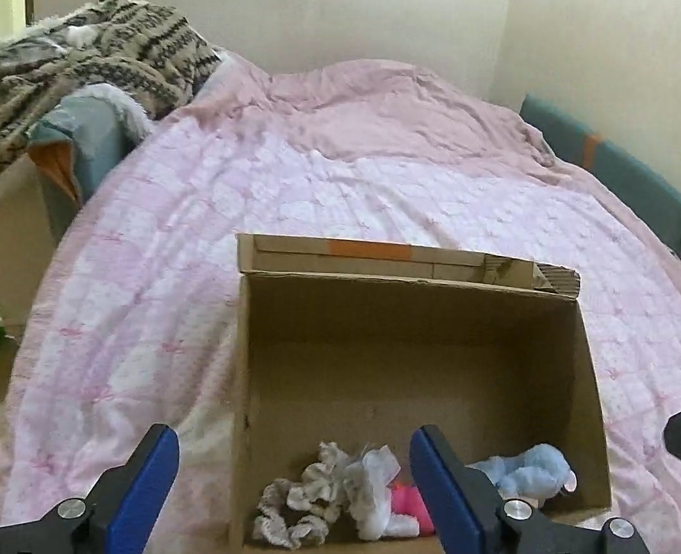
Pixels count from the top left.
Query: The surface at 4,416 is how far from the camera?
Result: 24.4 cm
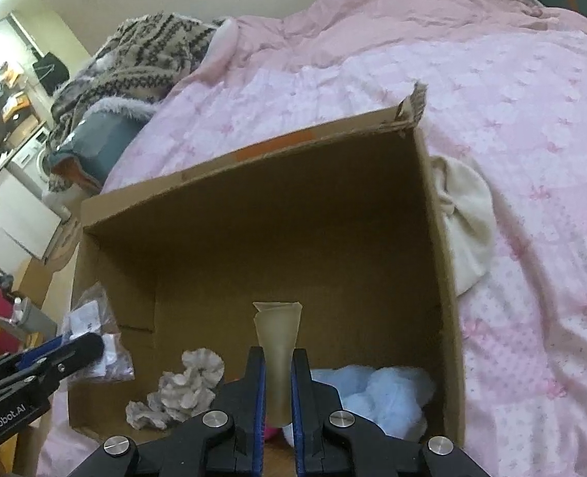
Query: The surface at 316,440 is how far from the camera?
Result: 6.8 cm
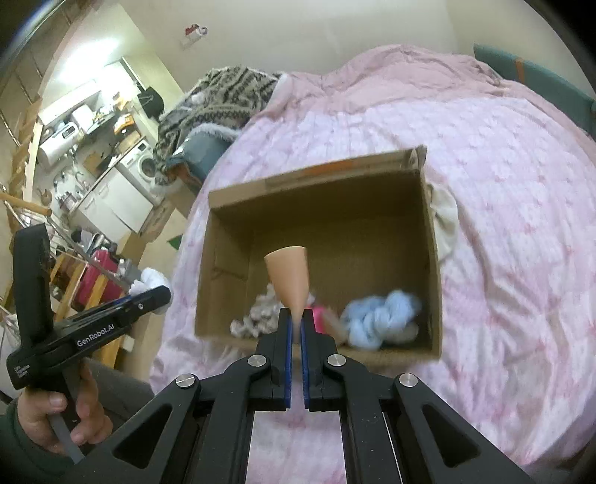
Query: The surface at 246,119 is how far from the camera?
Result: 72.2 cm
